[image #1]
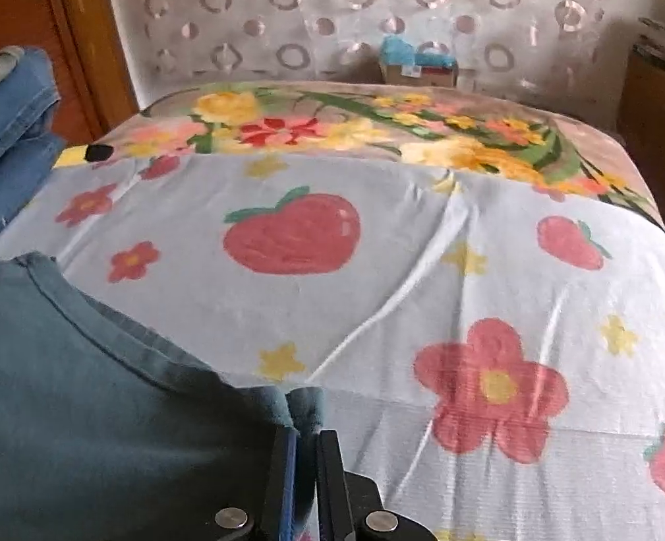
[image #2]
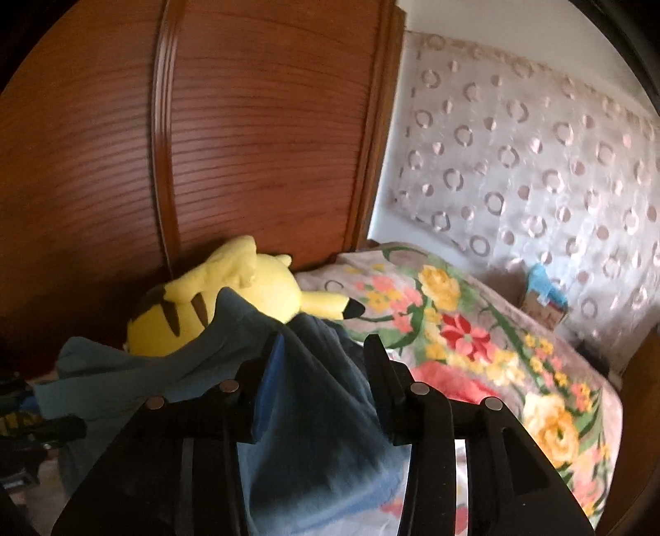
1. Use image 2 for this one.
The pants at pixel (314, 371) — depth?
5 inches.
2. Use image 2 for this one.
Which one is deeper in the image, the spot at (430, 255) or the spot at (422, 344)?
The spot at (430, 255).
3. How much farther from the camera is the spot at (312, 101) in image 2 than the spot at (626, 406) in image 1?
18 inches.
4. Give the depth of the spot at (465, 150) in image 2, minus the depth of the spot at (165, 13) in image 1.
-12 inches.
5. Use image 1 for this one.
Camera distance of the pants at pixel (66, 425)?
5 inches.
